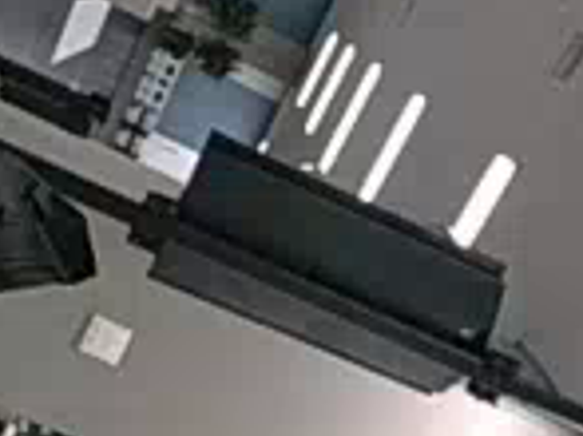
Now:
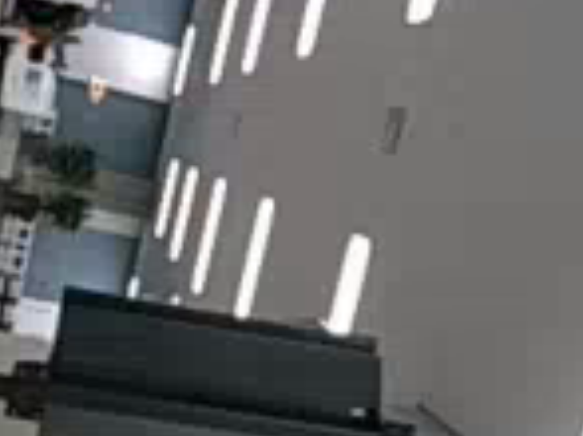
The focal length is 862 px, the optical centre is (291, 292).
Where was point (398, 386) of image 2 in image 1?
[510, 318]
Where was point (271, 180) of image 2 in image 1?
[429, 78]
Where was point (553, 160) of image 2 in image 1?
out of view
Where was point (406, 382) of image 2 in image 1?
[517, 316]
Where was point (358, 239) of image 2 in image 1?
[502, 161]
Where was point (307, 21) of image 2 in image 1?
out of view
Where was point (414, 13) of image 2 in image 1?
out of view
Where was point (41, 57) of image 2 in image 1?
out of view
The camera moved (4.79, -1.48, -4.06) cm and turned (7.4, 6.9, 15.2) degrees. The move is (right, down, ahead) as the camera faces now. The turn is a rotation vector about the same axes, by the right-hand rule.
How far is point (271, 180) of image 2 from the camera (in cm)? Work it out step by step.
Match in image 1: (429, 78)
Lens distortion: small
Corrected for the turn = (429, 78) rotated by (-7.4, -6.9, -15.2) degrees = (279, 179)
Parallax in x = 279 − 271 = 8 px, too small to triangulate
Estimated depth ≈ 663.8 cm
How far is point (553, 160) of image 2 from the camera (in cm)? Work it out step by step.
Match in image 1: out of view, so can't triangulate
Estimated depth ≈ 293.0 cm
